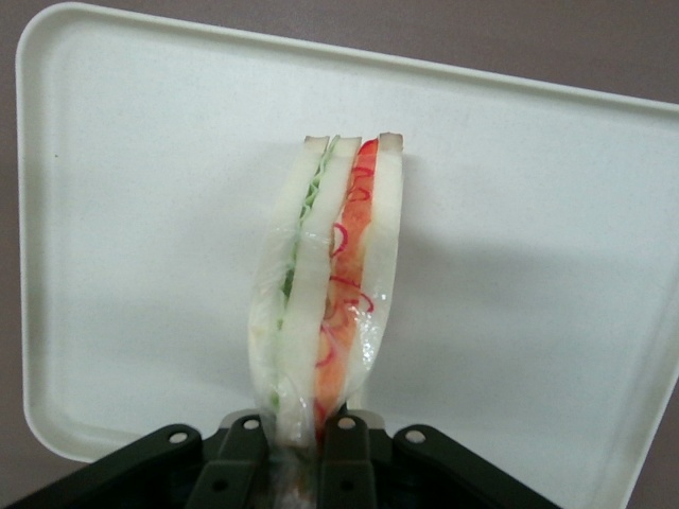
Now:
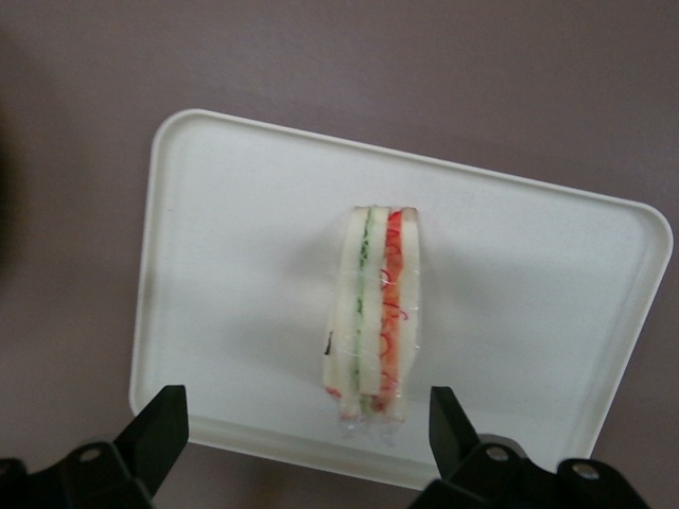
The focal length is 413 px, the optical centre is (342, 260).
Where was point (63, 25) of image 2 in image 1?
out of view
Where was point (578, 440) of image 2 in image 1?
[623, 449]
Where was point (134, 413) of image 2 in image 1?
[33, 430]
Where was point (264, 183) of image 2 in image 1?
[178, 111]
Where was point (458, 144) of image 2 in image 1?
[445, 40]
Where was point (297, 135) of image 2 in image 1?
[218, 38]
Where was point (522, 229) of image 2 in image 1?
[539, 160]
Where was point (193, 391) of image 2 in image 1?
[111, 399]
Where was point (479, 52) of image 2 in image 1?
out of view
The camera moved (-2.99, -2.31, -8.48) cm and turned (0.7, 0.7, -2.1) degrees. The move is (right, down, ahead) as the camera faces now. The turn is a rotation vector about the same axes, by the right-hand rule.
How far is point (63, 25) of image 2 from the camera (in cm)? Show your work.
Match in image 1: out of view, so can't triangulate
Depth ≈ 28.8 cm
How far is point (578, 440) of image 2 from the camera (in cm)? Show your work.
Match in image 1: (623, 449)
Lens distortion: small
Corrected for the turn = (623, 449) rotated by (-0.7, -0.7, 2.1) degrees = (610, 464)
Shift in x = 610 - 578 = 32 px
Pixels from centre = 610 - 342 = 268 px
Depth = (focal length · move right - pixels from centre · move ahead) / shift = (413 · (-2.99) - 268 · (-8.48)) / 32 = (-1234.87 - (-2272.64)) / 32 = 1037.77 / 32 = 32.4 cm
